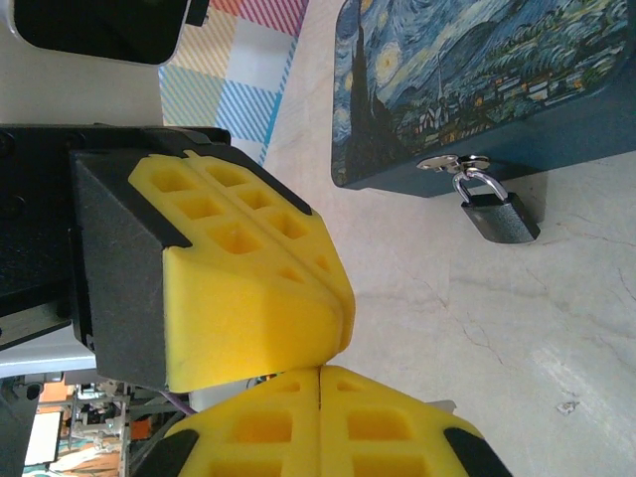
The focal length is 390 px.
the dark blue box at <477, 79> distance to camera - 0.156 metres.
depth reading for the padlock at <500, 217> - 0.200 metres.
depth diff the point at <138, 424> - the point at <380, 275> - 2.980 metres.
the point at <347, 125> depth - 0.245 metres.
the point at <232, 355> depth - 0.082 metres.
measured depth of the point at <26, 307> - 0.109 metres.
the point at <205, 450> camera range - 0.058 metres.
